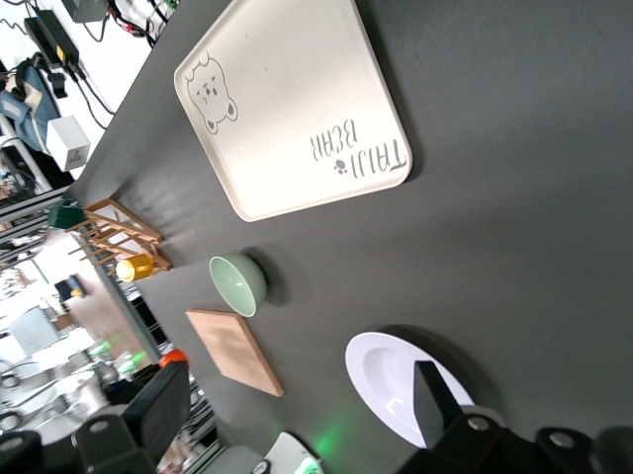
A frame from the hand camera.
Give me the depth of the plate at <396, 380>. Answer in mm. 594 mm
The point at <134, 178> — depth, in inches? 38.1 in
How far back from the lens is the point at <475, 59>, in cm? 31.8 cm
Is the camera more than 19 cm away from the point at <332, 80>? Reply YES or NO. YES
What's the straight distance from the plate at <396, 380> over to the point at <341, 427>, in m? 0.311 m
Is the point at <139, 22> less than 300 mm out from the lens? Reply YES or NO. NO
